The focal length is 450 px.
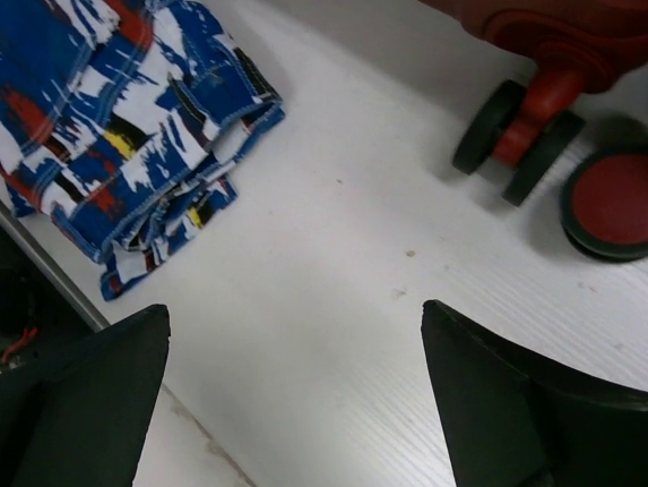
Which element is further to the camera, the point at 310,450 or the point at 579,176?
the point at 310,450

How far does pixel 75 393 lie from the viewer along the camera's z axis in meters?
0.088

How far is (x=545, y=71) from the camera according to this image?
9.07 inches

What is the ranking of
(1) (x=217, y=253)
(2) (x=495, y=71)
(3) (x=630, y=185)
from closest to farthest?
(3) (x=630, y=185) < (2) (x=495, y=71) < (1) (x=217, y=253)

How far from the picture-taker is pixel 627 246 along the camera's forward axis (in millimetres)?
220

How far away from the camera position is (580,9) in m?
0.188

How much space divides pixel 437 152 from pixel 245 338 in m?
0.190

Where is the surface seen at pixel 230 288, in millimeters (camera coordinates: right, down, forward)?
(-72, 34, 340)

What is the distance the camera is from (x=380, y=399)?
0.301m

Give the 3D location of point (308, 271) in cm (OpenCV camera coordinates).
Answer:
(-1.1, 2.0, 32.0)

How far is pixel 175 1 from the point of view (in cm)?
29.7

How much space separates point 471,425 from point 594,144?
0.226 meters

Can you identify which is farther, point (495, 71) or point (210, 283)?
point (210, 283)

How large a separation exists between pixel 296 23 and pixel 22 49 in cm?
22.7

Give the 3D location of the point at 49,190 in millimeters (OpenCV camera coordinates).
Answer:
(-214, -41, 341)

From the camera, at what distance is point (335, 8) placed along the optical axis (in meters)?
0.319

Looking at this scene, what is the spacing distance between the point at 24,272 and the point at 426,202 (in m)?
0.362

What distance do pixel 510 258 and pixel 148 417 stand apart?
0.749 feet

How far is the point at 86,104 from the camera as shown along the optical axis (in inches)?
13.28

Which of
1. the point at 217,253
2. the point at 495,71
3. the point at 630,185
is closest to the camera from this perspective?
the point at 630,185

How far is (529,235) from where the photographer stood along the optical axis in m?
0.275

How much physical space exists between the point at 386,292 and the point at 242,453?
16.6 cm

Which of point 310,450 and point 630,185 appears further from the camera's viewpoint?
point 310,450
